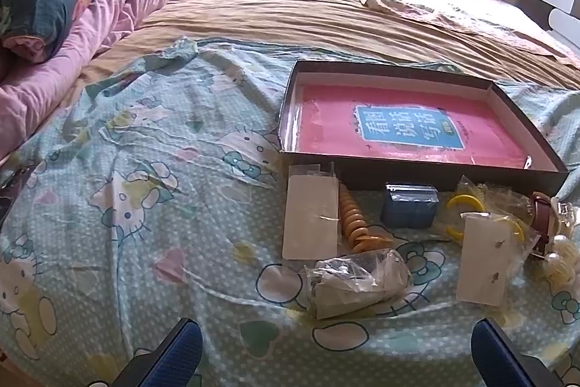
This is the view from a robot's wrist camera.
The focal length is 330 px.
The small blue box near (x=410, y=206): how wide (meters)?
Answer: About 0.045 m.
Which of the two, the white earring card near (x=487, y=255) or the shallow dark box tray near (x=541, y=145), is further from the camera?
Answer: The shallow dark box tray.
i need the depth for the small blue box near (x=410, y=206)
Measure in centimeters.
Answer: About 25.2 cm.
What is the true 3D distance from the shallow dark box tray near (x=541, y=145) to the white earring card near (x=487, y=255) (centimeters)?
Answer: About 21.2 cm.
